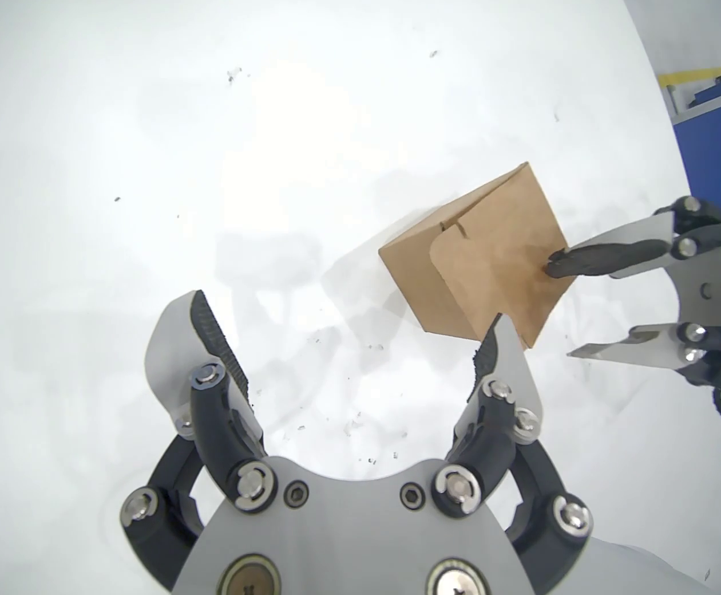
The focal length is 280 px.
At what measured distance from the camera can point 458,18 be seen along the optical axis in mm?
252

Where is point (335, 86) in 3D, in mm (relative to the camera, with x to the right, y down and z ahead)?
(-20, -163, 208)

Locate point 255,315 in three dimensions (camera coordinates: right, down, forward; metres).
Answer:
(-0.072, 0.012, 0.185)

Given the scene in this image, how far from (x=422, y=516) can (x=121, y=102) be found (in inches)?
10.13

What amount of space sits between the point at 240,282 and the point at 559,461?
373mm

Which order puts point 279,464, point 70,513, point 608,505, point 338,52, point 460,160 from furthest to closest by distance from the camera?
point 608,505, point 460,160, point 338,52, point 70,513, point 279,464

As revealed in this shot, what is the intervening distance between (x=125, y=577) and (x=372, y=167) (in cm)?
33.9

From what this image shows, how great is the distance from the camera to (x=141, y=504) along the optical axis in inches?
2.40

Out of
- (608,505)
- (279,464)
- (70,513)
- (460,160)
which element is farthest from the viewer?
(608,505)

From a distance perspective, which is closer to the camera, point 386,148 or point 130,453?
point 130,453

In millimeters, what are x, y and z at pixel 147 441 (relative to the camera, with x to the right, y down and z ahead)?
(-135, 91, 160)

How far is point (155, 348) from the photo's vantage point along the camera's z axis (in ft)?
0.241

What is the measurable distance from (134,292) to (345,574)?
186 millimetres

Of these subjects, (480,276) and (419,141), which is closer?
(480,276)

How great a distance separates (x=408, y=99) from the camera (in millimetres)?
231

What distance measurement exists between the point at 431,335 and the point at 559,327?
0.161 meters

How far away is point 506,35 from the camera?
273 mm

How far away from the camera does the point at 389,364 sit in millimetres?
219

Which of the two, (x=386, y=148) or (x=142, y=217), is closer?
(x=142, y=217)

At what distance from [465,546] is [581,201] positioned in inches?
14.89

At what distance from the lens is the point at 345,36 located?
0.212 metres

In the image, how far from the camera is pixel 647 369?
35.6cm

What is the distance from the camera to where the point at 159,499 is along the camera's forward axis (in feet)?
0.206
